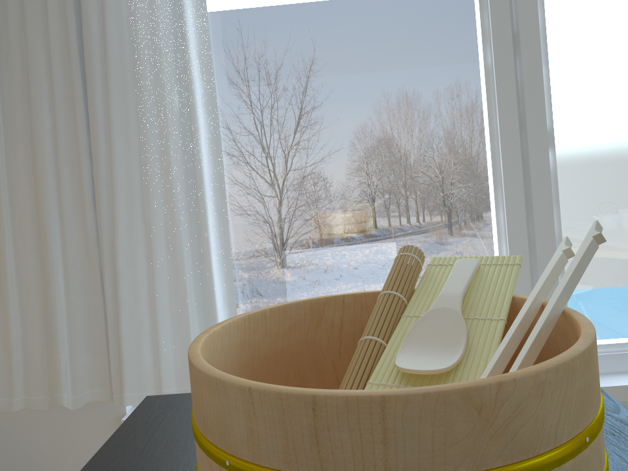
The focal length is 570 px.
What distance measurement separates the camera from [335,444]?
39cm

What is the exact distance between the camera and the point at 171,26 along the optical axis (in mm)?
1771

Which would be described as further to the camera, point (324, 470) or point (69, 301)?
point (69, 301)

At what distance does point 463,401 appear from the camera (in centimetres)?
39

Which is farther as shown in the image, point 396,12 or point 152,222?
point 396,12

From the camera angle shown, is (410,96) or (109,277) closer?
(109,277)

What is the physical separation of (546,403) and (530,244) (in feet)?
5.35

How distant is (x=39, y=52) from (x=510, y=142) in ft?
4.98

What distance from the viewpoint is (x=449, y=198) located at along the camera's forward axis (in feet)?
6.27

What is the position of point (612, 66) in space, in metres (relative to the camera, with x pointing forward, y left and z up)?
(1.86, -0.98, 0.55)

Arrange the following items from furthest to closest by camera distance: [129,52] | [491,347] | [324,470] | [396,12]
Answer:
[396,12]
[129,52]
[491,347]
[324,470]

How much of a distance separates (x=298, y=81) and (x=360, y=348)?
142 cm

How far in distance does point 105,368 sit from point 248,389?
5.04 feet

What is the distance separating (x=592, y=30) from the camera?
1849 mm

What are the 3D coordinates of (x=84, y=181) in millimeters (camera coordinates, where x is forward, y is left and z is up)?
(1755, 706, 167)

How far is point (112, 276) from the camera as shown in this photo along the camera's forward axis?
5.76 ft

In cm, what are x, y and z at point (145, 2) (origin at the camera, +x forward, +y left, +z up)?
(172, 52, 71)

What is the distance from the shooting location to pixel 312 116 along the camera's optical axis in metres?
1.90

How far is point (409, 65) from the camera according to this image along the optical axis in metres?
1.88

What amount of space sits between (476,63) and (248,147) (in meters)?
0.81

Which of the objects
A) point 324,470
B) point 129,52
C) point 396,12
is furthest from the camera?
point 396,12

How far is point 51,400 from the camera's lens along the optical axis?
180cm

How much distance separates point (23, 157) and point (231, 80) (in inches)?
27.7
